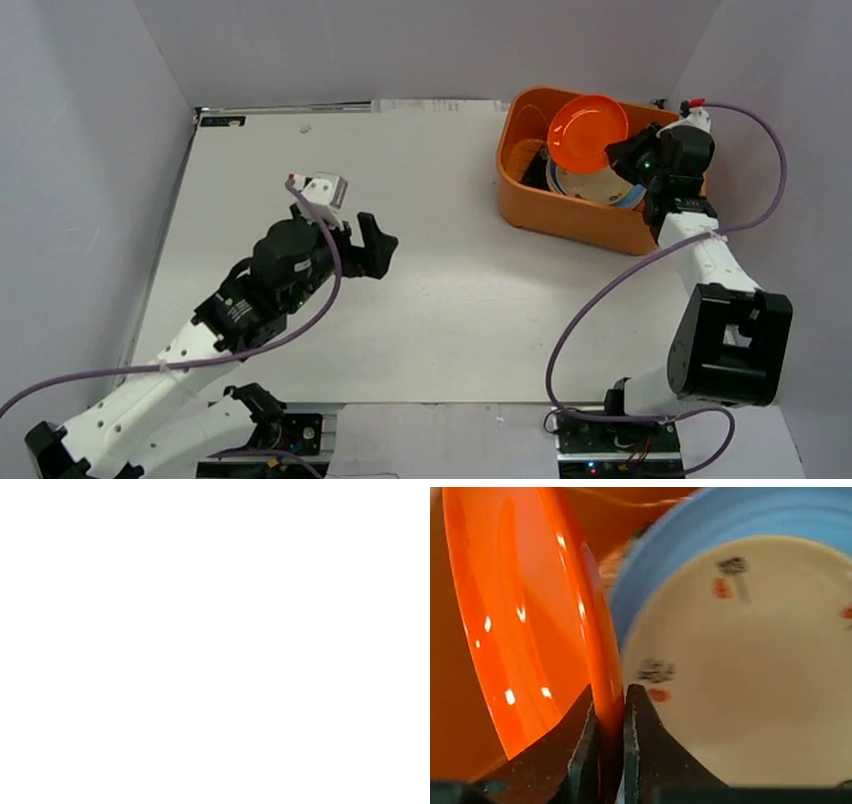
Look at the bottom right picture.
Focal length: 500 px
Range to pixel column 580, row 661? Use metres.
0.187 metres or so.
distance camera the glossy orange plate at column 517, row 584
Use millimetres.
About 211 millimetres.
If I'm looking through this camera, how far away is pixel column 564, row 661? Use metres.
Maybe 0.197 metres.
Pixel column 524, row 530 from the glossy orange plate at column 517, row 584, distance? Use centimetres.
Somewhere around 2.8 centimetres.
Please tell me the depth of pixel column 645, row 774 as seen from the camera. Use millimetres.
That's 83 millimetres.
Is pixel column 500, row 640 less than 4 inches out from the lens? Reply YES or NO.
NO
